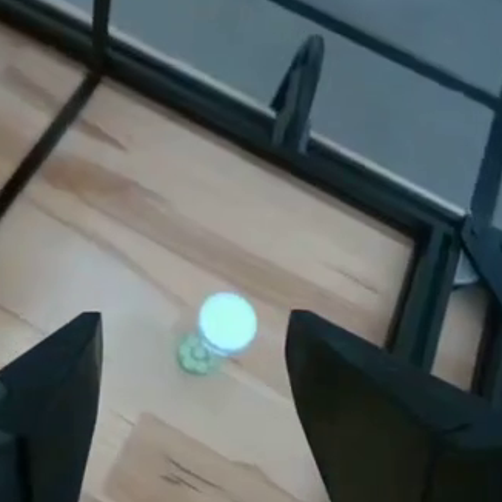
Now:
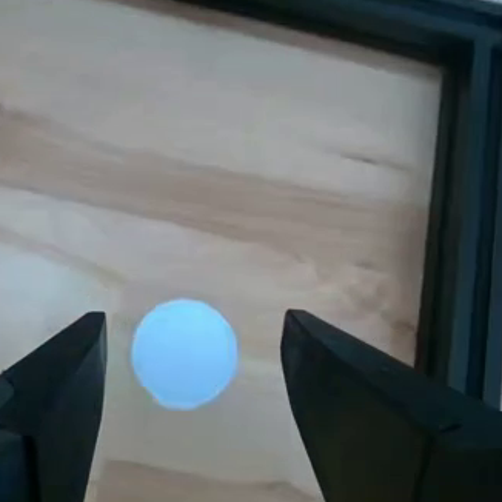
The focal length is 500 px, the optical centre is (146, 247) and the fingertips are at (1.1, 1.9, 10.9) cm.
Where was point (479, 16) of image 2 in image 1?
[439, 214]
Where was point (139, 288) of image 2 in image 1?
[194, 311]
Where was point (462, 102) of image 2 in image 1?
[420, 261]
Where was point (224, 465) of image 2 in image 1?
[219, 441]
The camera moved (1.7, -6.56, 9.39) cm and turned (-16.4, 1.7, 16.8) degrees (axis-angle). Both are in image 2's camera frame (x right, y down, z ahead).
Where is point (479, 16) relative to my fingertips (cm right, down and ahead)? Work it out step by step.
Match in image 1: (439, 214)
Lens distortion: small
With the camera's turn undone = (439, 214) rotated by (16.4, -1.7, -16.8) degrees = (399, -23)
Disparity in x = 399 - 479 = -80 px
Pixels from centre = 399 - 146 = 253 px
Depth = (focal length * move right - pixels from centre * move ahead) / disparity = (500 * 1.7 - 253 * 9.39) / (-80) = (850 - 2375.67) / (-80) = -1525.67 / (-80) = 19.1 cm
Right of the camera ~ 12.9 cm
Down from the camera ~ -9.0 cm
Offset = (right, down, depth) - fingertips = (12.9, -9.0, 19.1) - (1.1, 1.9, 10.9) = (11.8, -10.9, 8.2) cm
Between the fingers? no
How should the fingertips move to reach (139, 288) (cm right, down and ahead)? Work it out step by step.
Match in image 1: (194, 311)
Lens distortion: small
With the camera's turn undone = (194, 311) rotated by (16.4, -1.7, -16.8) degrees = (175, 154)
Disparity in y = 154 - 288 = -134 px
Pixels from centre = 154 - 247 = -93 px
Depth = (focal length * move down - pixels from centre * move ahead) / disparity = (500 * (-6.56) - (-93) * 9.39) / (-134) = (-3280 - (-873.27)) / (-134) = -2406.73 / (-134) = 18.0 cm
Right of the camera = (x - centre x) * depth / focal length = (139 - 146) * 18.0 / 500 = -0.3 cm
Down from the camera = (y - centre y) * depth / focal length = (288 - 247) * 18.0 / 500 = 1.5 cm
Offset = (right, down, depth) - fingertips = (-0.3, 1.5, 18.0) - (1.1, 1.9, 10.9) = (-1.4, -0.4, 7.1) cm
Between the fingers? no
